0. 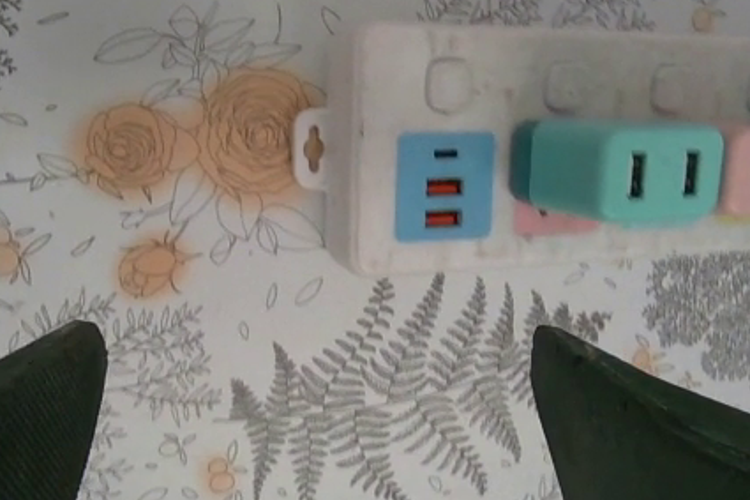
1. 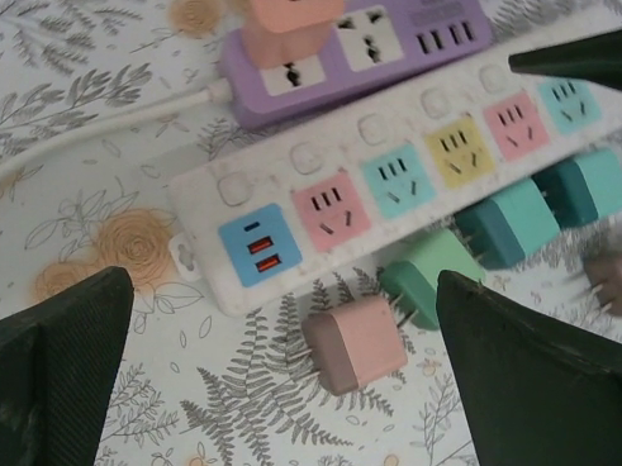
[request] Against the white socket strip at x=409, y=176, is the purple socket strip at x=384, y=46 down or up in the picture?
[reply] up
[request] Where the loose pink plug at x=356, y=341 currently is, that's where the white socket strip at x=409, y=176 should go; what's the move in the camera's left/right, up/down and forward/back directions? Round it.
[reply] left by 3 centimetres, then down by 9 centimetres, then back by 1 centimetre
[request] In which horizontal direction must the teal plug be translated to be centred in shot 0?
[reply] left
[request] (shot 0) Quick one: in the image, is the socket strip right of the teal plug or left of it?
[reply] left
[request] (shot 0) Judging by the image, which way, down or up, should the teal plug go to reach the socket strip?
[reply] up
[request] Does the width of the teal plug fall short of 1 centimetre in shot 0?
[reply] no
